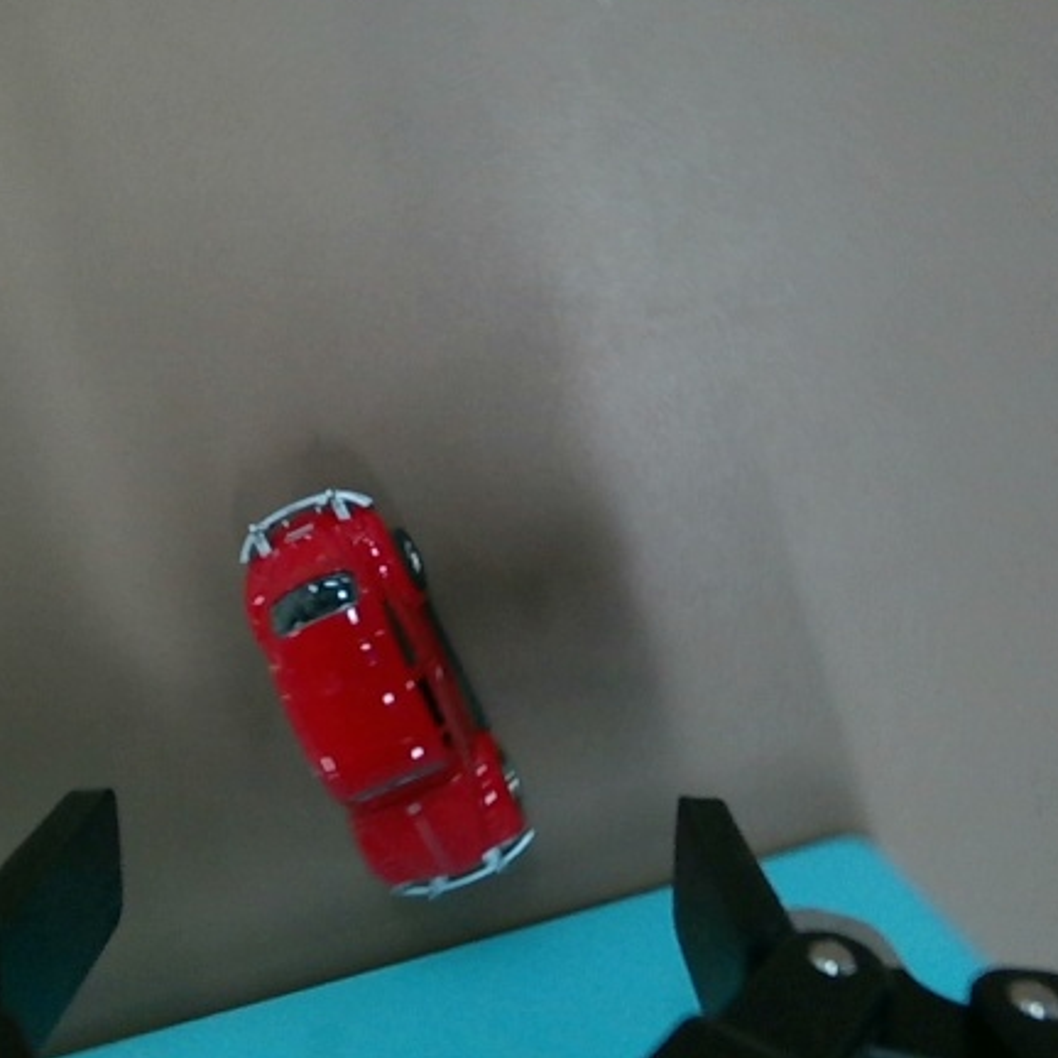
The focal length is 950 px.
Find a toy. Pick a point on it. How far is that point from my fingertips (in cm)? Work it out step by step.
Where the fingertips would meet: pixel (406, 821), depth ≈ 16.4 cm
Toy: pixel (390, 723), depth ≈ 23.6 cm
Ahead = object depth − fingertip depth = 23.6 − 16.4 = 7.2 cm
Right of the fingertips ≈ -0.9 cm
Down from the fingertips ≈ 0.2 cm
Total distance = √(ahead² + right² + down²) = √(7.2² + (-0.9)² + 0.2²) = 7.3 cm
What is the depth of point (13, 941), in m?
0.115
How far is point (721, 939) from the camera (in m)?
0.120
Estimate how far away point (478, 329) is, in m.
0.257
